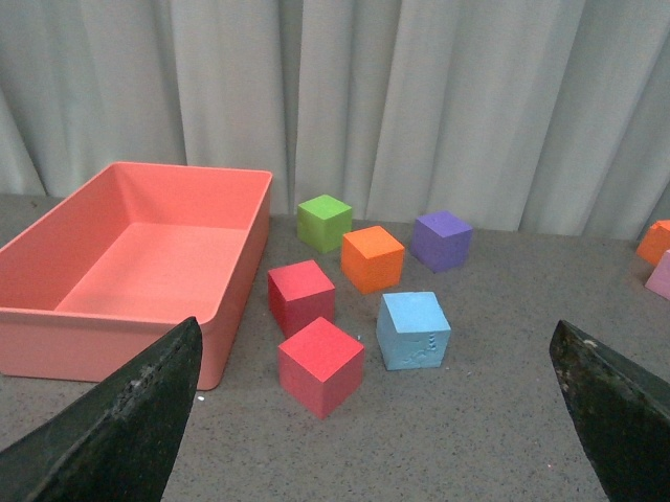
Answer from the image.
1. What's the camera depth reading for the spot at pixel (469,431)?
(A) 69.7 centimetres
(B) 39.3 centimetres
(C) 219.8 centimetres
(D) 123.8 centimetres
B
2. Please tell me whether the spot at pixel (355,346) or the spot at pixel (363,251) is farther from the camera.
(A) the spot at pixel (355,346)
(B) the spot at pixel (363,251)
B
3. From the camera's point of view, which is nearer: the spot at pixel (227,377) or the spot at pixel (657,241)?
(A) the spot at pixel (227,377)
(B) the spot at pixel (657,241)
A
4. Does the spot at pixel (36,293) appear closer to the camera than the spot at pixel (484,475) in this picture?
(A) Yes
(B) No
B
